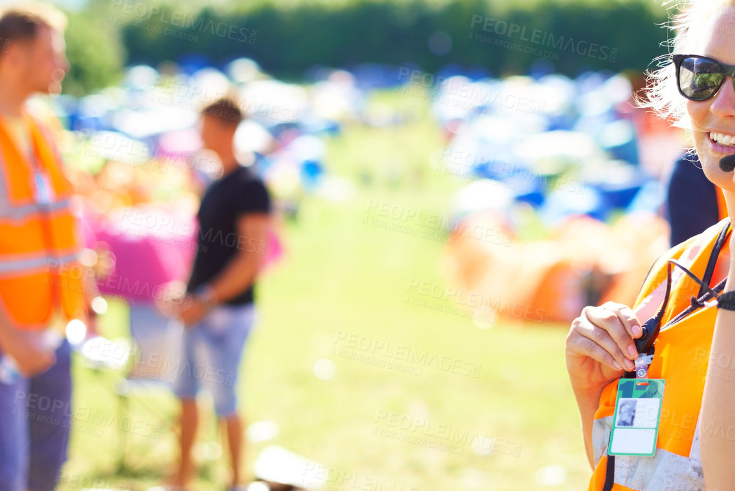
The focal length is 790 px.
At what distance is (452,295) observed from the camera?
11.9 meters

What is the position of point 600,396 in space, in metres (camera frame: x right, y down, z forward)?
(0.51, 0.33, 1.68)

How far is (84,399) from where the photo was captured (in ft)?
22.3

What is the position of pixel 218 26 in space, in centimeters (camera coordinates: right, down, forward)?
(-991, -1466, 5380)

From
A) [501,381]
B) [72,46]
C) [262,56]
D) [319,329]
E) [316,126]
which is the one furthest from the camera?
[262,56]

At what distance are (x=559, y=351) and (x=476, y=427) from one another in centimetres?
270

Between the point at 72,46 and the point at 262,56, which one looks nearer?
the point at 72,46

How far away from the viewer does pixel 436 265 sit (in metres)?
13.9

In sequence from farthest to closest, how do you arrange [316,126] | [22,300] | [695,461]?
[316,126]
[22,300]
[695,461]

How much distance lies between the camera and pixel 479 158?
22.6m

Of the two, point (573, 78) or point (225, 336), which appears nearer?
point (225, 336)

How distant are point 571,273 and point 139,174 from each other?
9247mm

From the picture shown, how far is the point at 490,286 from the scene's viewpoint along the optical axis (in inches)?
428

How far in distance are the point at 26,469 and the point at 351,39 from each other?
53.8 meters

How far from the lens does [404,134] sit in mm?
30698

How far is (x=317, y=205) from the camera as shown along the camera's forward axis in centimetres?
1911

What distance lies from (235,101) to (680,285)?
3572 mm

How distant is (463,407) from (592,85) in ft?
101

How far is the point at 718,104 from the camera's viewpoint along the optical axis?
143 cm

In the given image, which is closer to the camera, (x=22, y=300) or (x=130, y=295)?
(x=22, y=300)

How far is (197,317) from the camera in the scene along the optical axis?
4.58m

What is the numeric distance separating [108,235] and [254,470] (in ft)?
9.26

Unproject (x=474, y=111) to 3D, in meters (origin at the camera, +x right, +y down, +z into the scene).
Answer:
(4.29, -5.39, 31.31)
